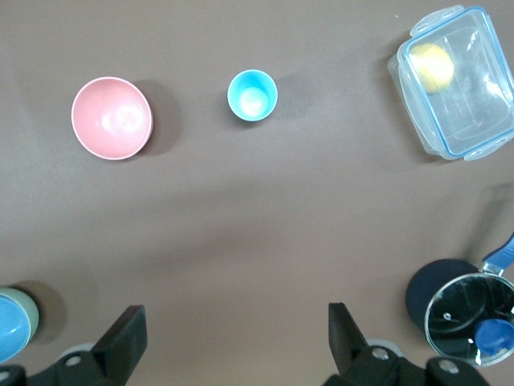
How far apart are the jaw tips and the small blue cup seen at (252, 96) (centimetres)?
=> 45.0 centimetres
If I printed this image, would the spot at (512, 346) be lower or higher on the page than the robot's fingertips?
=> lower
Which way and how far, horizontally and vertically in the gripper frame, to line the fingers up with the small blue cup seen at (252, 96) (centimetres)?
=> right by 0.3 centimetres, up by 18.7 centimetres
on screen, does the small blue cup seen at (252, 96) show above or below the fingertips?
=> above
